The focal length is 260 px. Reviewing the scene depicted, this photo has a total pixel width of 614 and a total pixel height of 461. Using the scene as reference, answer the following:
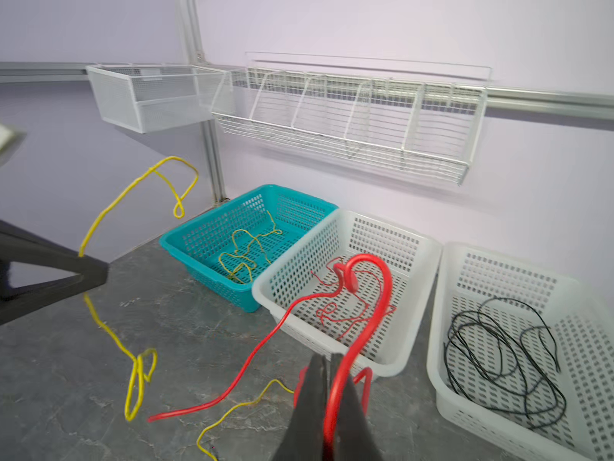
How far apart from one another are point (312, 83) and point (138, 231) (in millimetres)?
599

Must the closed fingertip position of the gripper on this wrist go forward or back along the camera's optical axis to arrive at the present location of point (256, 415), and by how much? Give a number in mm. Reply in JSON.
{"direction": "forward", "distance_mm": 296}

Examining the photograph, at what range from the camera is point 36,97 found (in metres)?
0.526

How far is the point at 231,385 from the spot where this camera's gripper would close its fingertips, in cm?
38.4

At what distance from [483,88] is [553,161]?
193 mm

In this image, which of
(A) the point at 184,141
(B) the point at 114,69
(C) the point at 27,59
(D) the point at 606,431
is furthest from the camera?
(A) the point at 184,141

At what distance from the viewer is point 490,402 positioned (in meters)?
0.386

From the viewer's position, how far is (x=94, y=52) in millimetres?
577

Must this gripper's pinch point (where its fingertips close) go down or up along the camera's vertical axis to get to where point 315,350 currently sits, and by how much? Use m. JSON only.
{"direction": "down", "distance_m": 0.142}

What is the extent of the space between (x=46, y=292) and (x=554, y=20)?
71.0 centimetres

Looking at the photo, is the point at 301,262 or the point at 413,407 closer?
the point at 413,407

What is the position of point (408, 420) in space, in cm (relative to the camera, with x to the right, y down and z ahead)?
(15.1, 26.1, 37.8)

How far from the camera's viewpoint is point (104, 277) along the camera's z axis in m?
0.233

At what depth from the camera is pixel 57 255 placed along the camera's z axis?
210mm

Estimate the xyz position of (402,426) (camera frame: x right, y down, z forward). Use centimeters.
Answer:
(14.0, 26.4, 37.3)

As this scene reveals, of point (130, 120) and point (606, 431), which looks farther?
point (130, 120)

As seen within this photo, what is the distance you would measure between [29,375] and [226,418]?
32.9 cm

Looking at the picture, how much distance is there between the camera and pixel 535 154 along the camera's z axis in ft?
1.513

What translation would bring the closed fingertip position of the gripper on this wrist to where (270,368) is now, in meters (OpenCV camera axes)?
(-0.065, 0.168, 0.351)

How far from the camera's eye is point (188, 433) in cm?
37.9

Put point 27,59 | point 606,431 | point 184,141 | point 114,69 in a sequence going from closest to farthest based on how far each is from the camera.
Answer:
point 606,431 → point 27,59 → point 114,69 → point 184,141

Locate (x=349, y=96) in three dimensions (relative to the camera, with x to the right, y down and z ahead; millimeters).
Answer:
(102, -293, 586)

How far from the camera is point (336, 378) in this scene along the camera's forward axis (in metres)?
0.076

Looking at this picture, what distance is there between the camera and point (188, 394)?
41.9cm

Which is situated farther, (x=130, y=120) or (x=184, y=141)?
(x=184, y=141)

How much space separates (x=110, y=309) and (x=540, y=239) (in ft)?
2.944

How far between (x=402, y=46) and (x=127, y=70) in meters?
0.611
